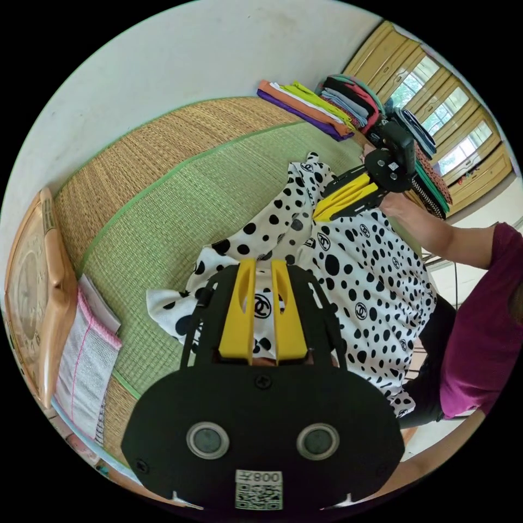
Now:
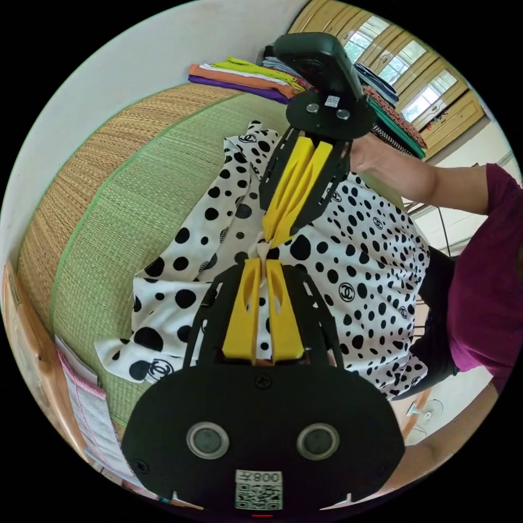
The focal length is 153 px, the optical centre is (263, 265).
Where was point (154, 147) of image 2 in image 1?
[231, 149]
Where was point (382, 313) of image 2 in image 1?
[385, 339]
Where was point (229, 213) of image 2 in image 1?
[286, 223]
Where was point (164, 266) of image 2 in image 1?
[230, 247]
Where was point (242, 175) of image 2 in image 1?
[300, 197]
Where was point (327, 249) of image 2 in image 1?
[352, 271]
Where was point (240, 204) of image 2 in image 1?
[295, 219]
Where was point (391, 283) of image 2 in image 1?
[398, 315]
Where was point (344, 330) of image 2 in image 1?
[352, 342]
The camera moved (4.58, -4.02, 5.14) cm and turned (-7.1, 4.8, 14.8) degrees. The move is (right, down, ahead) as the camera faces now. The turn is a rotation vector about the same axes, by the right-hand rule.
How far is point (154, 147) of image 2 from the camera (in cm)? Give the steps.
Match in image 1: (231, 149)
Lens distortion: too large to triangulate
Depth by eye ≈ 20.2 cm
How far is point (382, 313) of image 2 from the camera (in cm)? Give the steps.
Match in image 1: (385, 339)
Lens distortion: too large to triangulate
Depth by eye ≈ 26.2 cm
